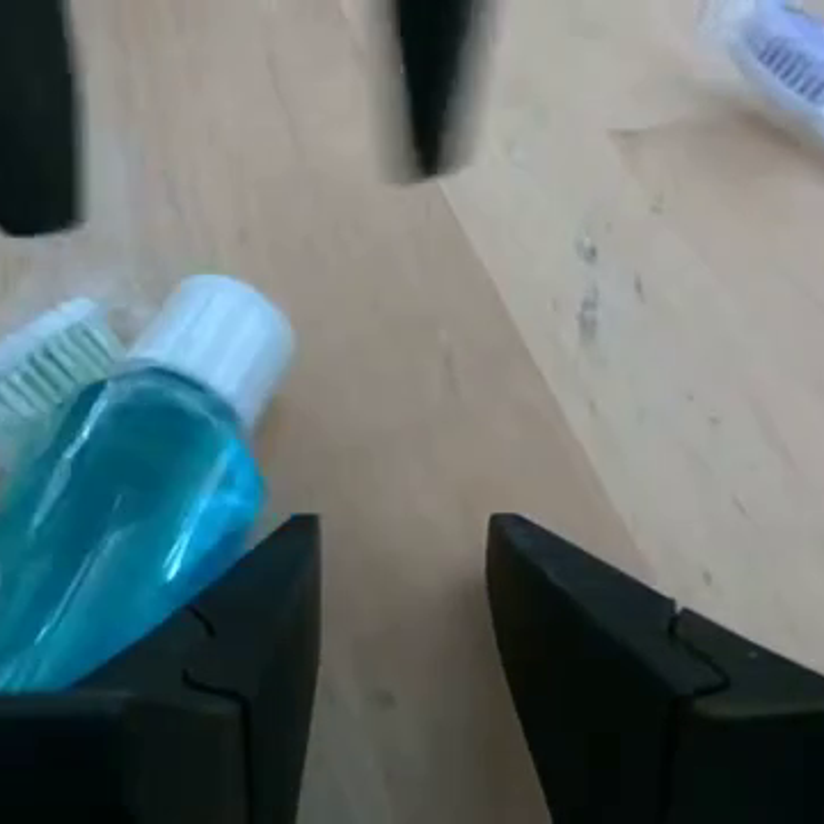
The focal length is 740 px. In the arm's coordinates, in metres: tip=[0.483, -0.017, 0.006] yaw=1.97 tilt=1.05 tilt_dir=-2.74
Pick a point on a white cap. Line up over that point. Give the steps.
White cap: at (218, 339)
Spot straight below the gripper: (402, 554)
Error right in the picture ≈ -0.027 m
Error up in the picture ≈ 0.023 m
Picture right, in the arm's axes = (cos(yaw), sin(yaw)) = (cos(1.97), sin(1.97)) = (-0.389, 0.921)
Picture up, in the arm's axes = (-sin(yaw), cos(yaw)) = (-0.921, -0.389)
Move = error right × picture right + error up × picture up = -0.027 × (-0.389, 0.921) + 0.023 × (-0.921, -0.389) = (-0.011, -0.034) m
Goal = tip + move = (0.483, -0.017) + (-0.011, -0.034) = (0.472, -0.051) m
Length of the move = √((-0.011)² + (-0.034)²) = 0.036 m
Lined up already (within 0.02 m)? 0.036 ≥ 0.02, so no
